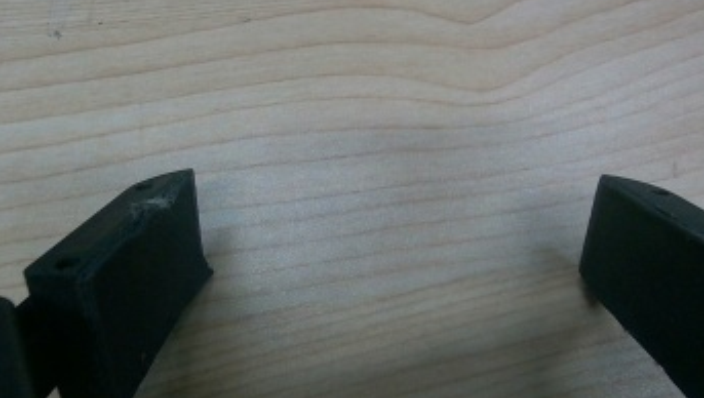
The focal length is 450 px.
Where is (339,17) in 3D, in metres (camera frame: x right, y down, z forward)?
(-0.004, -0.053, 0.128)

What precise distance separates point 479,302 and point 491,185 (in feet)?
0.093

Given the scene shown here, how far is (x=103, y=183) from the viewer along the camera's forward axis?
0.106 metres

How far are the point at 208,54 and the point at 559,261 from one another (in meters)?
0.104

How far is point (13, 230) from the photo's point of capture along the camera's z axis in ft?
0.331

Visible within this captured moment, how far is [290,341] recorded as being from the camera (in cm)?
9.2

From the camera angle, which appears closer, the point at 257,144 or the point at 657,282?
the point at 657,282

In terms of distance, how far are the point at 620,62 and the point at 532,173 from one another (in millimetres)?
47

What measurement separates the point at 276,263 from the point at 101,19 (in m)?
0.091

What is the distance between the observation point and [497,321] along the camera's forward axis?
0.310 feet

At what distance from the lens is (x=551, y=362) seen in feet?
0.299

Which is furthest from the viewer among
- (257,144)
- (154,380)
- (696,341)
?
(257,144)

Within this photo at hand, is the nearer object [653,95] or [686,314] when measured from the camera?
[686,314]

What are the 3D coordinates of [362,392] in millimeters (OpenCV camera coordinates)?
(2, 38, 89)

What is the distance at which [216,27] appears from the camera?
126 millimetres

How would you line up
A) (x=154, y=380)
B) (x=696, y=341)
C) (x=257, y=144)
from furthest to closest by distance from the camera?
1. (x=257, y=144)
2. (x=154, y=380)
3. (x=696, y=341)

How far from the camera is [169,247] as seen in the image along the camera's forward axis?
77 mm

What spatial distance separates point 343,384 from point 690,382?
0.186ft

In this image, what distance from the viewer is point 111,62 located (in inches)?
4.72

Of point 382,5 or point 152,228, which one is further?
point 382,5

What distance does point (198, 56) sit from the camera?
121mm

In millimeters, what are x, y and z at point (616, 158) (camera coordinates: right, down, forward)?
(66, -10, 110)

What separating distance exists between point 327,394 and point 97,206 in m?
0.068
